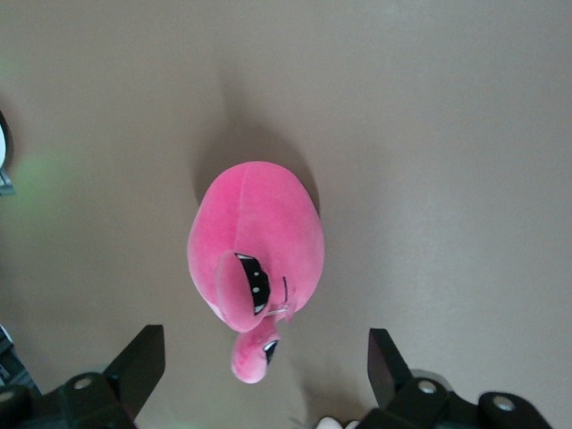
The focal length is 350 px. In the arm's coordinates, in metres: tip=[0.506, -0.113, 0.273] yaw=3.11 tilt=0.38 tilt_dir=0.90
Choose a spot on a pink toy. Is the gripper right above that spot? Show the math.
Pink toy: at (260, 232)
Where the gripper would land: (331, 187)
Offset right in the image ~ -0.048 m
Offset up in the image ~ -0.006 m
Image right, in the arm's axes = (cos(yaw), sin(yaw)) = (cos(3.11), sin(3.11)) = (-1.000, 0.032)
Image up, in the arm's axes = (-sin(yaw), cos(yaw)) = (-0.032, -1.000)
Move = offset right * image right + offset up * image up = -0.048 * (-1.000, 0.032) + (-0.006) * (-0.032, -1.000) = (0.048, 0.004) m
Goal = tip + move = (0.506, -0.113) + (0.048, 0.004) = (0.554, -0.109) m
Distance to move = sqrt(0.048**2 + 0.004**2) = 0.048 m
Lined up (within 0.02 m)? 0.048 >= 0.02, so no
